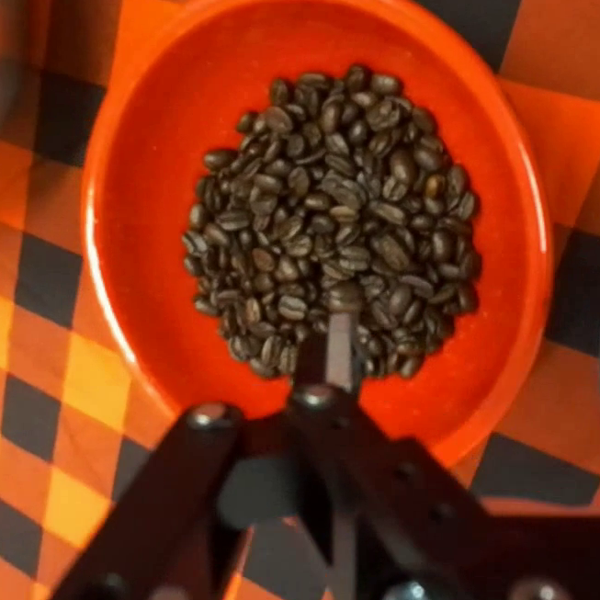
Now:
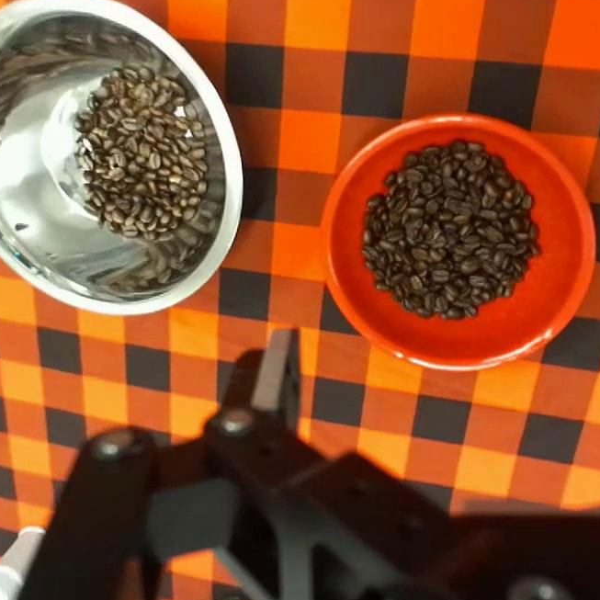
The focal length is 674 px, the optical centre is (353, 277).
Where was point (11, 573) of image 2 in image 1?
out of view
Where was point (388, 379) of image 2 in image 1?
hidden
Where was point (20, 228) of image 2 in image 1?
out of view
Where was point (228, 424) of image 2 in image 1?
on the gripper
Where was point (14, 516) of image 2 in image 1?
out of view
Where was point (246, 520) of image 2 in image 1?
on the gripper
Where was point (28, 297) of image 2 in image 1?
out of view
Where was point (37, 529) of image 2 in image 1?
out of view
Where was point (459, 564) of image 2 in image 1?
on the gripper
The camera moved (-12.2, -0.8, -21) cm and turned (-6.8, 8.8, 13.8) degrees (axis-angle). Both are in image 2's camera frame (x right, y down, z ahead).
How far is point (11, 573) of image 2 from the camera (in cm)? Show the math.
In image 1: out of view, so can't triangulate
Depth ≈ 60.5 cm
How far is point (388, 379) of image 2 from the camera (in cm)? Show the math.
In image 1: hidden, so can't triangulate
Depth ≈ 52.5 cm
